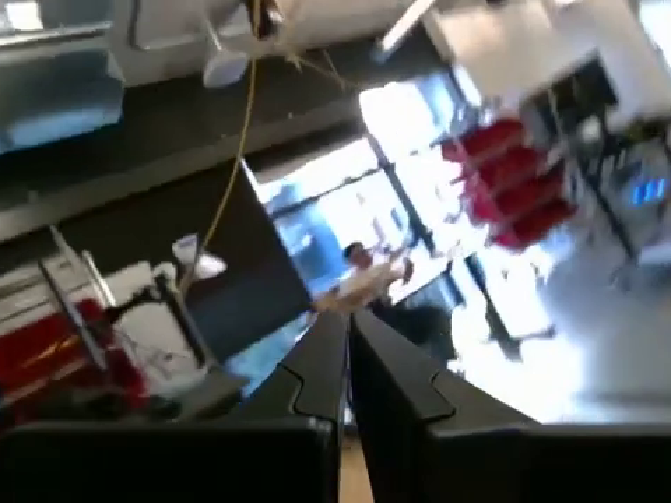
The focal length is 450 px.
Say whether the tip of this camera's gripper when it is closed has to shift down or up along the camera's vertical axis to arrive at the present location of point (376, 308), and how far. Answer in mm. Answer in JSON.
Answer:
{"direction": "down", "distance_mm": 295}

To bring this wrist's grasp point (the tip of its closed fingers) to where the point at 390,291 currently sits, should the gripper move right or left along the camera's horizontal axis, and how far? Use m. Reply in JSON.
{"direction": "right", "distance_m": 0.318}

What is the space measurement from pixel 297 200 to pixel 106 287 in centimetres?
175.7

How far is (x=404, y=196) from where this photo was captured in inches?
177.79

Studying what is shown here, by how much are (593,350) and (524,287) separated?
5.092 feet

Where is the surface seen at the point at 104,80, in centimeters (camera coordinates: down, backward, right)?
(-104.1, -265.4, -140.8)

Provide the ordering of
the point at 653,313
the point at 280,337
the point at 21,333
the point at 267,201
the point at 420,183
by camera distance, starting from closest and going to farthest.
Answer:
the point at 21,333 < the point at 653,313 < the point at 280,337 < the point at 267,201 < the point at 420,183

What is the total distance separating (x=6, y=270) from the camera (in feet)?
8.29

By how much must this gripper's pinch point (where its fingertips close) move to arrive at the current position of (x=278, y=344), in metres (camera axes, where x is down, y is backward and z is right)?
(0.699, -3.369, -0.445)

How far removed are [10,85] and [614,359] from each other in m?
3.48

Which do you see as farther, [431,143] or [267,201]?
[431,143]

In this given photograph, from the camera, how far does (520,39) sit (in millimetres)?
4599

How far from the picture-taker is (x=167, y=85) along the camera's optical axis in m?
3.36

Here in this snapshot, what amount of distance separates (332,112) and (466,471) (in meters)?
4.31

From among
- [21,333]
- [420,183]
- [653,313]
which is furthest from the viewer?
[420,183]

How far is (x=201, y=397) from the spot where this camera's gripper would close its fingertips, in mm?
1094

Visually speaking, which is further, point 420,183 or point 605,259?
point 420,183

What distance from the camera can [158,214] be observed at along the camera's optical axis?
315.9 centimetres

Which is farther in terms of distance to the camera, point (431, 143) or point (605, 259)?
point (431, 143)

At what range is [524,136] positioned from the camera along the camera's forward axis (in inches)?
182.63

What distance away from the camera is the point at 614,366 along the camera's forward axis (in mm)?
2354

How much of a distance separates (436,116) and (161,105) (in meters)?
2.82

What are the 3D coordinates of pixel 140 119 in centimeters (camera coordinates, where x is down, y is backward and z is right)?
(-95.9, -319.5, -141.7)

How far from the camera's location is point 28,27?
2.08 metres

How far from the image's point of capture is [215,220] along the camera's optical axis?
3377 mm

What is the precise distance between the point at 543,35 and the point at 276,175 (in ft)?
9.75

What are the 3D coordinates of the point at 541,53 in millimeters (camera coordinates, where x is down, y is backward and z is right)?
(-1937, -4543, 2011)
